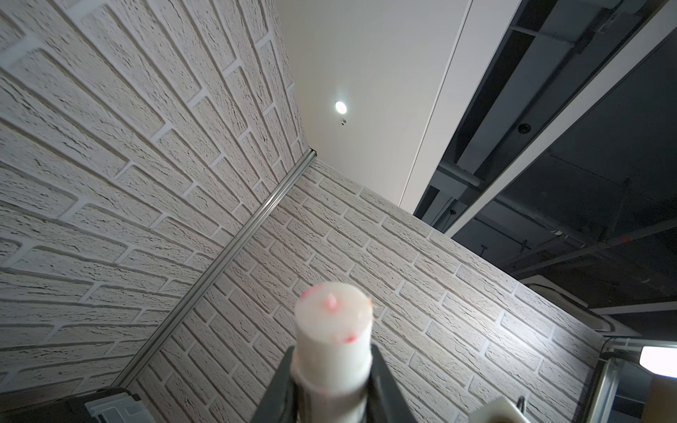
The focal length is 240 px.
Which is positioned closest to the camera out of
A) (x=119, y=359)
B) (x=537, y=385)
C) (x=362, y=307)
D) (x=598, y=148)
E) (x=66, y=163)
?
(x=362, y=307)

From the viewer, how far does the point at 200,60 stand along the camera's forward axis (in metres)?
0.427

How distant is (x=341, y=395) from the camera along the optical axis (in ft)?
0.220

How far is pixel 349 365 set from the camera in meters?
0.065

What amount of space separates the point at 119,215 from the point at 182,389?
47.6cm

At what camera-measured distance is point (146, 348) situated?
0.668 m

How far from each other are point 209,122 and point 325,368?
1.829 ft

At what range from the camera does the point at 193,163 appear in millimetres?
520

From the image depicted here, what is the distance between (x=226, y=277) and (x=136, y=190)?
1.216 feet

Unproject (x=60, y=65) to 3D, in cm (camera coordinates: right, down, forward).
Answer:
(-34.6, -18.3, 30.2)

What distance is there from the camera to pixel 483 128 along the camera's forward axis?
6.236 feet

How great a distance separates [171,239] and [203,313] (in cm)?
25.8

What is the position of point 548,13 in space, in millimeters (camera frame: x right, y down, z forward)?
(1149, -1024, 1269)

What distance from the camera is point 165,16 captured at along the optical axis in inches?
14.15

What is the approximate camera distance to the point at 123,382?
0.647 meters

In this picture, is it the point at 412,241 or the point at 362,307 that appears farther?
the point at 412,241

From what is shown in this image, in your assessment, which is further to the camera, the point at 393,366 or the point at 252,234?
the point at 252,234
